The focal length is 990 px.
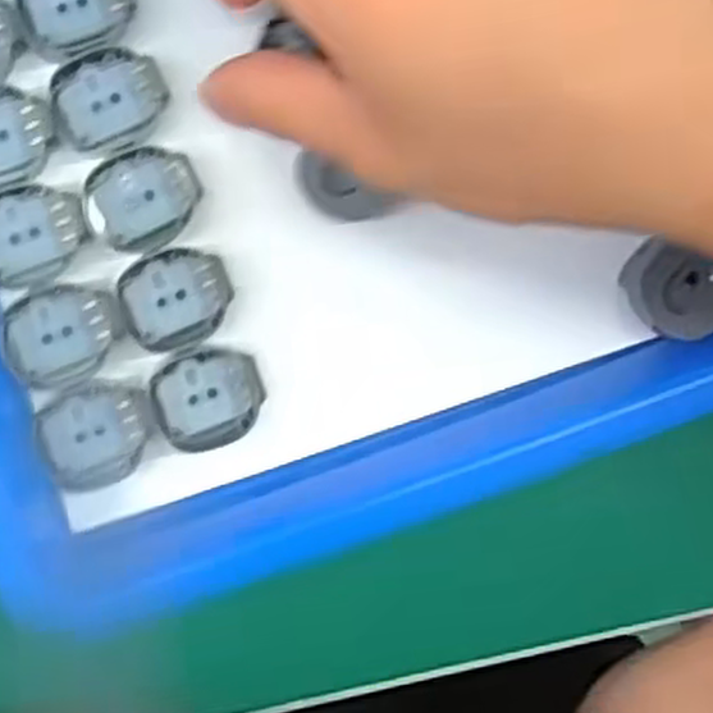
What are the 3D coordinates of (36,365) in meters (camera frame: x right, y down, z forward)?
(-0.080, 0.002, 0.240)

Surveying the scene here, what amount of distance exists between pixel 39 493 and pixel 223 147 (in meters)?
0.098

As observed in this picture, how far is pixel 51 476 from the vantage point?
0.792 ft

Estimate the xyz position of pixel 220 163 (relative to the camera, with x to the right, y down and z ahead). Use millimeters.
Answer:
(-36, -51, 250)

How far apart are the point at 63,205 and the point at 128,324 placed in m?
0.034

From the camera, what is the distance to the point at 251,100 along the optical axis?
228mm

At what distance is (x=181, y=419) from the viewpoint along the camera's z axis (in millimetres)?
248

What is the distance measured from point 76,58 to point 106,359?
0.076m

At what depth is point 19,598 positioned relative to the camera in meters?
0.230

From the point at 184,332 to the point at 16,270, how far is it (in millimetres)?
45

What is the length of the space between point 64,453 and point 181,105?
93mm

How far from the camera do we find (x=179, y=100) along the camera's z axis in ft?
0.808

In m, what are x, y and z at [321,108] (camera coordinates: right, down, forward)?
(-0.008, -0.055, 0.211)

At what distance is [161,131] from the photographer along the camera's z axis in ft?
0.808

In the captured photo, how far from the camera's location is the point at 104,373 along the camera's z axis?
0.247 m

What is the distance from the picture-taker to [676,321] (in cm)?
26.5

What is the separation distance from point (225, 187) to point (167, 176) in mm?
17

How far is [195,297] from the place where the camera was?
0.245 m
